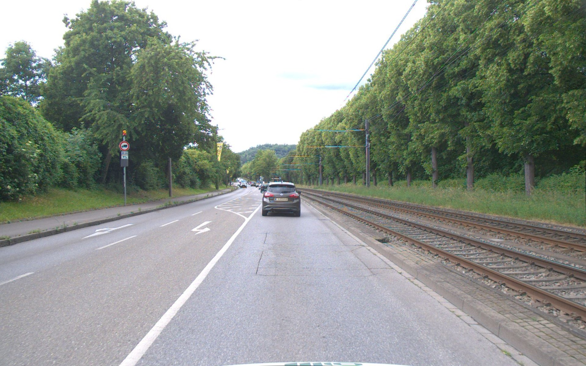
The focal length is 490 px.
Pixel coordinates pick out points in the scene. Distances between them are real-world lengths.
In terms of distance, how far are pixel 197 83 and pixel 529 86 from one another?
25525mm

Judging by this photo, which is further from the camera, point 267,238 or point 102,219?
point 102,219

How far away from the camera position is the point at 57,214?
71.5 feet

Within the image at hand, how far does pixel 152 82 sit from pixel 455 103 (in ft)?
69.1

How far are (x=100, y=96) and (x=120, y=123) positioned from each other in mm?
2335

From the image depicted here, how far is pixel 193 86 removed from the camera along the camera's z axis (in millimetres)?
37181

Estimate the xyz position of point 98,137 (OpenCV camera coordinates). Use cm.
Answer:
(-1333, -273, 3300)

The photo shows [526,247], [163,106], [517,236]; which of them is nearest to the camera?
[526,247]

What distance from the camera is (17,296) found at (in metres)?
6.62

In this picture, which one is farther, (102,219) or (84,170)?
(84,170)

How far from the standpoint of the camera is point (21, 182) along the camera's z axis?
21.3 meters

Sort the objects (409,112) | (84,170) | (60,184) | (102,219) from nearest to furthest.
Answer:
(102,219), (60,184), (84,170), (409,112)

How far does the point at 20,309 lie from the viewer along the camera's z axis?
235 inches

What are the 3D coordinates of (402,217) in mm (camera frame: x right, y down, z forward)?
(4791, 1633, 22577)

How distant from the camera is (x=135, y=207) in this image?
99.7ft

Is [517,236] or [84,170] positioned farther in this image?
[84,170]

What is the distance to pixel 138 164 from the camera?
42.7m

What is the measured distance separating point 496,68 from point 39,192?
78.3 feet

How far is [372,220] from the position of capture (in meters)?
22.1

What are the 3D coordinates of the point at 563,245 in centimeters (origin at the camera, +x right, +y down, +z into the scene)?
(670, 158, 1244)

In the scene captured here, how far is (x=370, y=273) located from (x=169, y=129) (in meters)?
35.6

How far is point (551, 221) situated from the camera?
58.0 feet

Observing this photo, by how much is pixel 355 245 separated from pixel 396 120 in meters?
39.8
